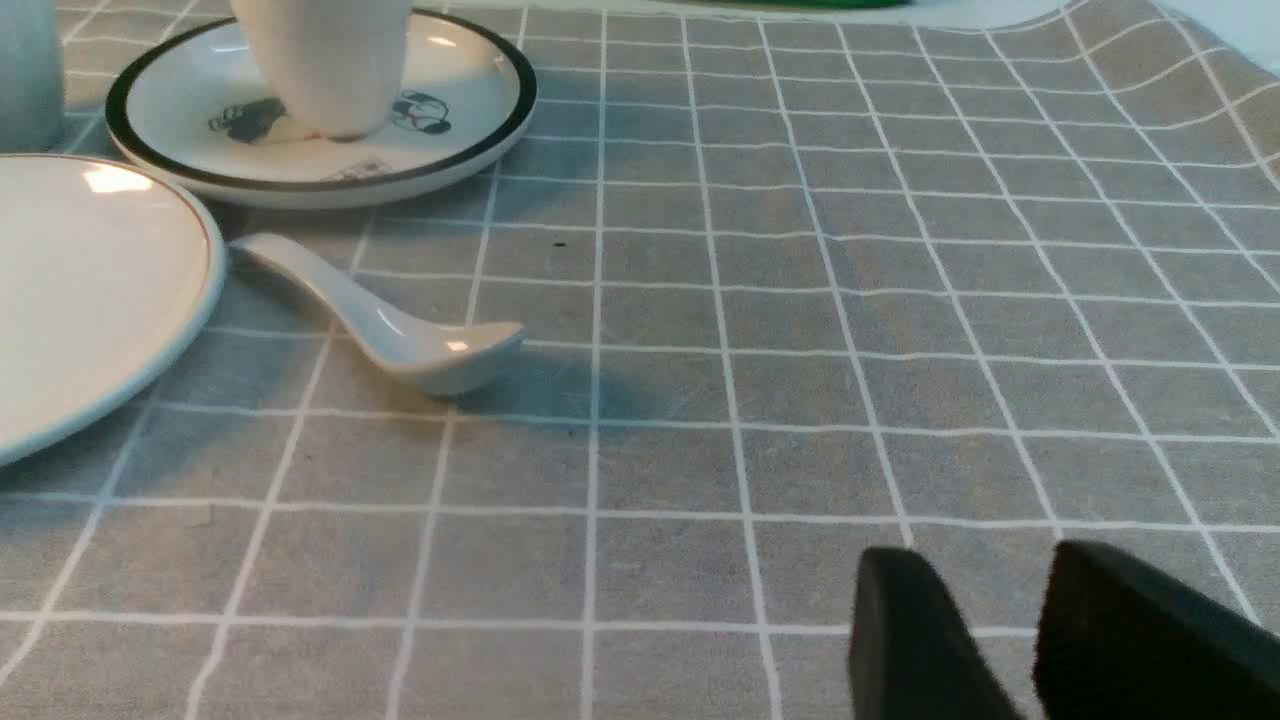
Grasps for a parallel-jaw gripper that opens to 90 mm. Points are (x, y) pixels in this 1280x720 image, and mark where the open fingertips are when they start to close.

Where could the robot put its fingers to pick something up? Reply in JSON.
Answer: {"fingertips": [[310, 356], [402, 298]]}

